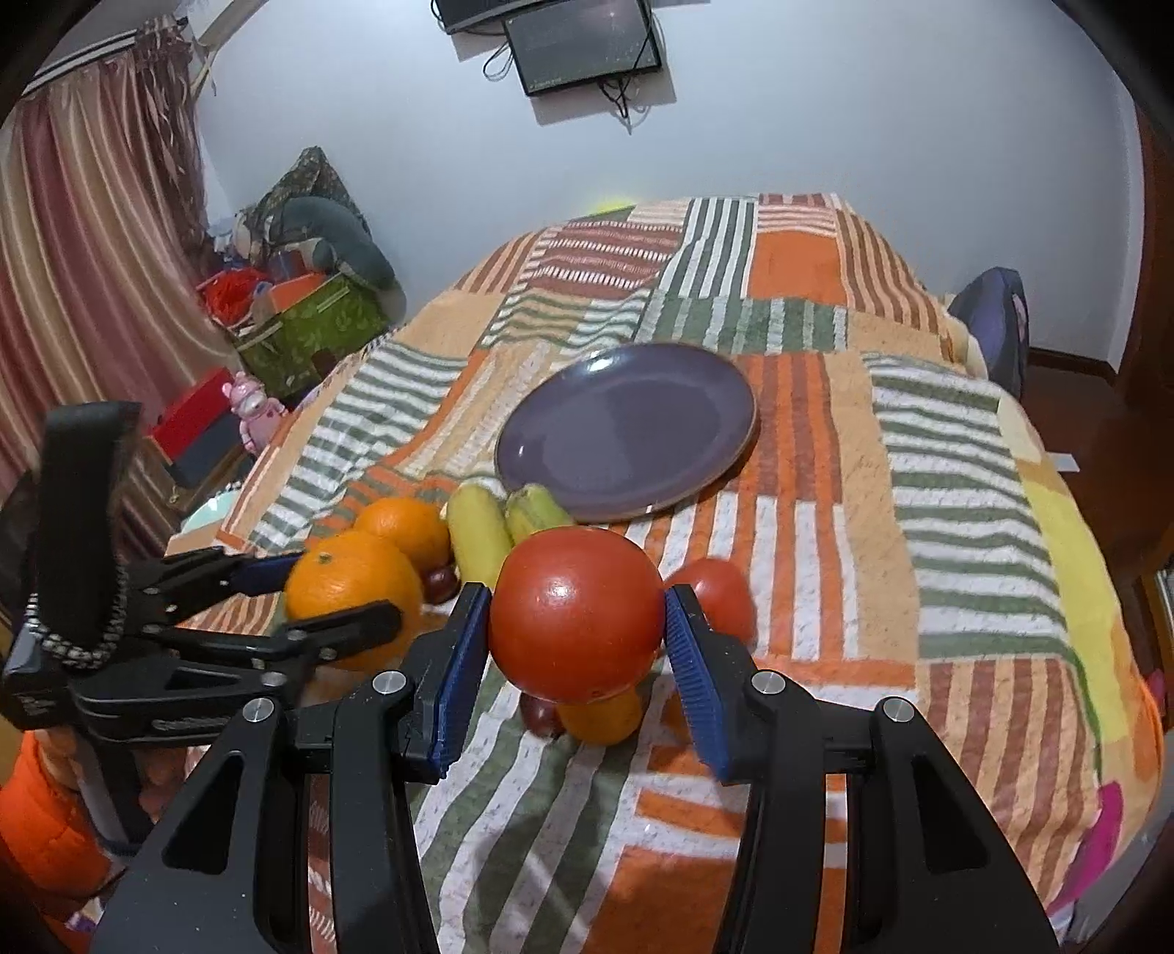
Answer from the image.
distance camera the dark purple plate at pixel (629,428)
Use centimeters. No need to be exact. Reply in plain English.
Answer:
The dark purple plate at pixel (629,428) appears at a camera distance of 33 cm.
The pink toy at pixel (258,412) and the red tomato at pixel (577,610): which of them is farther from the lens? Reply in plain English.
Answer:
For the pink toy at pixel (258,412) versus the red tomato at pixel (577,610), the deeper object is the pink toy.
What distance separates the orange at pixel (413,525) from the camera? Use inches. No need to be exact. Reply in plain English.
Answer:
From the lens, the orange at pixel (413,525) is about 10 in away.
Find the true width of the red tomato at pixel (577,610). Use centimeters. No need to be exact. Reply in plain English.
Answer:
The width of the red tomato at pixel (577,610) is 4 cm.
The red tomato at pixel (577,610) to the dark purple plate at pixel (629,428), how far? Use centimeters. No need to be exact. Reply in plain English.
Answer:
The segment joining the red tomato at pixel (577,610) and the dark purple plate at pixel (629,428) has a length of 24 cm.
